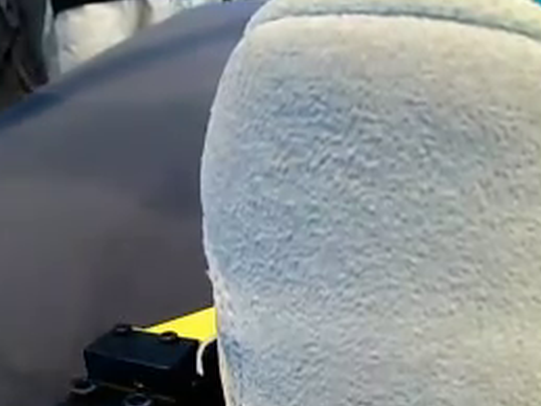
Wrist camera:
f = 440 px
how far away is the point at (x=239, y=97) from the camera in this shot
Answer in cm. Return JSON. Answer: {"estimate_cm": 6.4}
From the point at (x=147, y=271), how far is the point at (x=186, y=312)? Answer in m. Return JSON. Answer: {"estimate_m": 0.035}
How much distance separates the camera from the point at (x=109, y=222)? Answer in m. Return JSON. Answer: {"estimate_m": 0.235}
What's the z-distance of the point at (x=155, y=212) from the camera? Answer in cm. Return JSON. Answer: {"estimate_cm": 23.8}
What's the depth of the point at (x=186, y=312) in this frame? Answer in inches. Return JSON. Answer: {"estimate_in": 6.9}
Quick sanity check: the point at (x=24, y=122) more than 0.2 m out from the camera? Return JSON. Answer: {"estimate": true}
